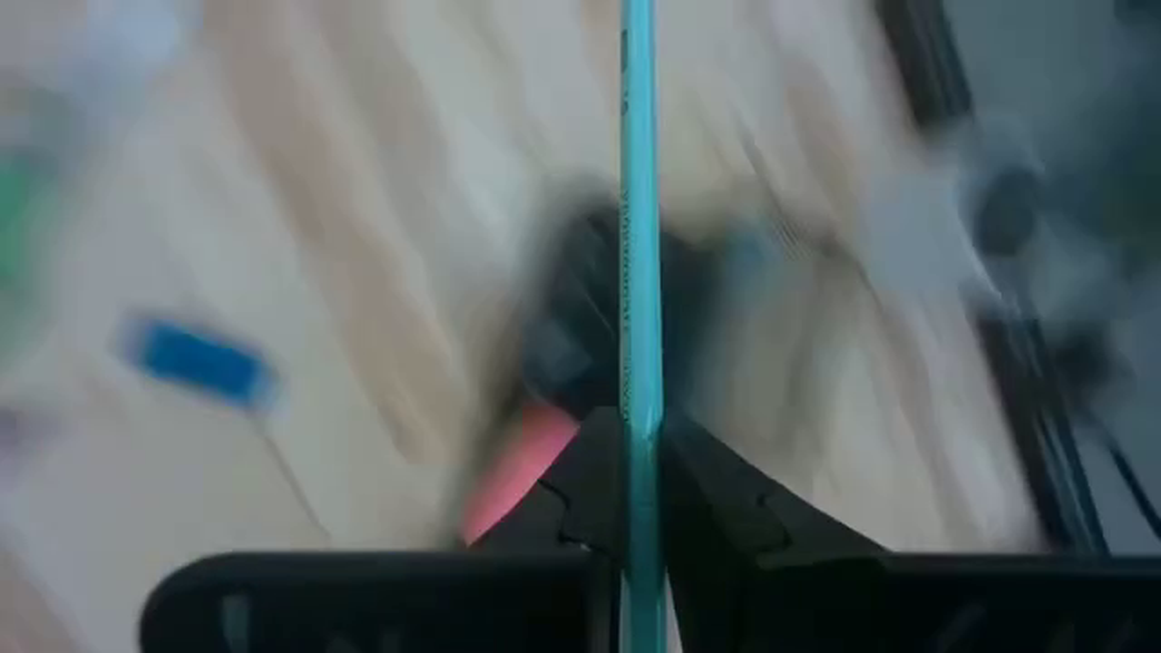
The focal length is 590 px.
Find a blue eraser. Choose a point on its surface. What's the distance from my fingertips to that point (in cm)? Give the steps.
Where the fingertips would meet: at (640, 430), depth ≈ 10.9 cm
Blue eraser: at (187, 356), depth ≈ 23.7 cm
Ahead = object depth - fingertip depth = 23.7 - 10.9 = 12.8 cm
Right of the fingertips ≈ -17.1 cm
Down from the fingertips ≈ -0.8 cm
Total distance = √(ahead² + right² + down²) = √(12.8² + (-17.1)² + (-0.8)²) = 21.4 cm
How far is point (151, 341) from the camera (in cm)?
23.4
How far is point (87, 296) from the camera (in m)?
0.229
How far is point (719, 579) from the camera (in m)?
0.066
